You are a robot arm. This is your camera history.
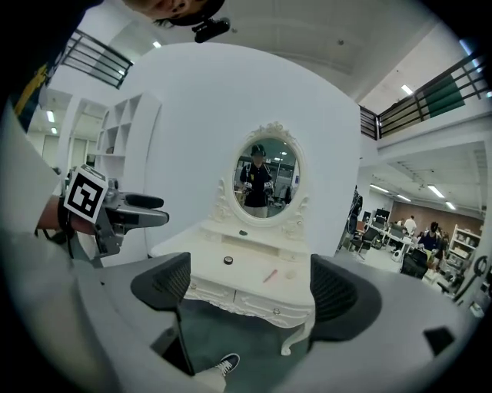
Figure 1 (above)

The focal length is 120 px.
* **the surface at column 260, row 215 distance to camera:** 84.2 centimeters
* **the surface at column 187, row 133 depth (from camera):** 86.1 centimeters
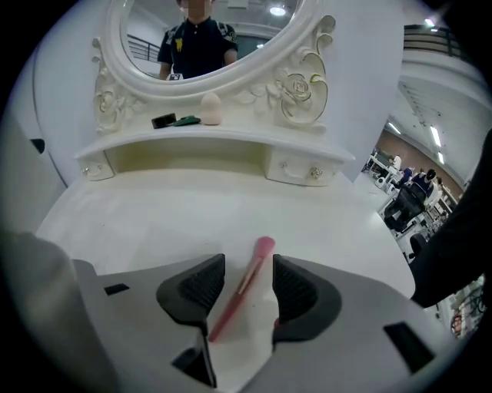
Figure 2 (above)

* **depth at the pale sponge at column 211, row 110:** 16.4 centimeters
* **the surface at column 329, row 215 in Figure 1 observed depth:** 74.1 centimeters
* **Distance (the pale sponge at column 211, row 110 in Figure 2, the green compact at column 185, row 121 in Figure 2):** 5.3 centimeters
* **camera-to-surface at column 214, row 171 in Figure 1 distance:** 84.9 centimeters
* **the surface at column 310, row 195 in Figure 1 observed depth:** 72.1 centimeters
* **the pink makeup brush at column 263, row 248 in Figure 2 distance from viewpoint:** 12.4 centimeters
